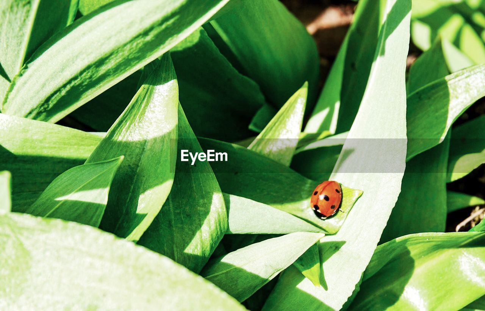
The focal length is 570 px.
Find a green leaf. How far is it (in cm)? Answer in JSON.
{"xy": [142, 154], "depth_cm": 10.4}
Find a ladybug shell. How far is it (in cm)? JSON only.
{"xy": [326, 198], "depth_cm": 11.3}
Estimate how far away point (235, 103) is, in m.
0.144
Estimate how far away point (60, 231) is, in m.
0.090
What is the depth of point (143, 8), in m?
0.099
